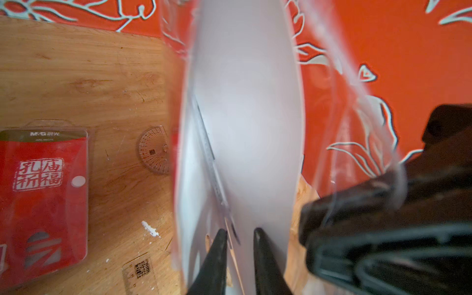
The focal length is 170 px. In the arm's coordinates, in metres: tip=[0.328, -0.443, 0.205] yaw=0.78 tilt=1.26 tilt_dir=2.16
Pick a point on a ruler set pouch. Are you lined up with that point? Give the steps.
Ruler set pouch: pixel (43, 154)
Spot straight below the gripper: (166, 273)
Gap right in the picture ≈ -0.182 m
Gap up in the picture ≈ 0.102 m
Picture right, in the arm's axes = (cos(yaw), sin(yaw)) = (cos(0.78), sin(0.78)) = (0.711, 0.703)
Picture up, in the arm's axes = (-sin(yaw), cos(yaw)) = (-0.703, 0.711)
Move = gap right · picture right + gap up · picture up = -0.182 · (0.711, 0.703) + 0.102 · (-0.703, 0.711) = (-0.201, -0.055) m
Target = tip + move = (0.328, -0.443) + (-0.201, -0.055) = (0.127, -0.498) m
Distance to move = √((-0.201)² + (-0.055)²) = 0.208 m
Lined up (within 0.02 m)? 0.208 ≥ 0.02, so no
